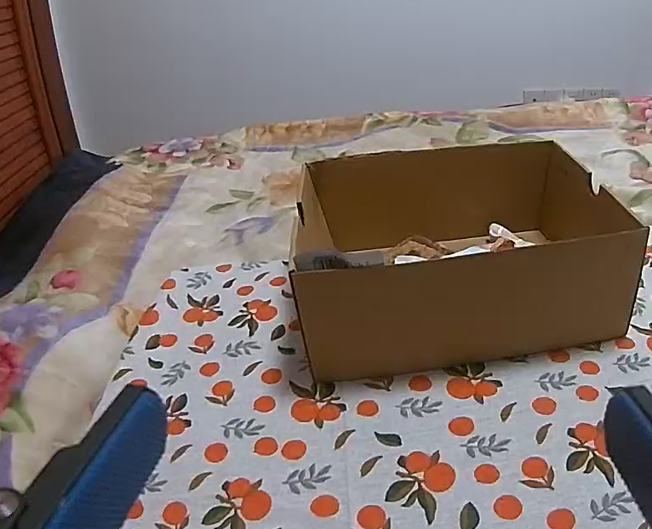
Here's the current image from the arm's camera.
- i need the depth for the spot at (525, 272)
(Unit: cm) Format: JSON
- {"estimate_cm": 40.5}
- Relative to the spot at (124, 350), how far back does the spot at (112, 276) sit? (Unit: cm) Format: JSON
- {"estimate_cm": 13.4}
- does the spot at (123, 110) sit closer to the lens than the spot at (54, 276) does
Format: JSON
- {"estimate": false}
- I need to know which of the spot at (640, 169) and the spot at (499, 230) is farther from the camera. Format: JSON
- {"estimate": "spot at (640, 169)"}
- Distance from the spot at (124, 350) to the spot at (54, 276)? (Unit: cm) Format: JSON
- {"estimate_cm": 18.9}
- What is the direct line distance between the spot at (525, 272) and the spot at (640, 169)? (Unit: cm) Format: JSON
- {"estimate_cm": 62.2}
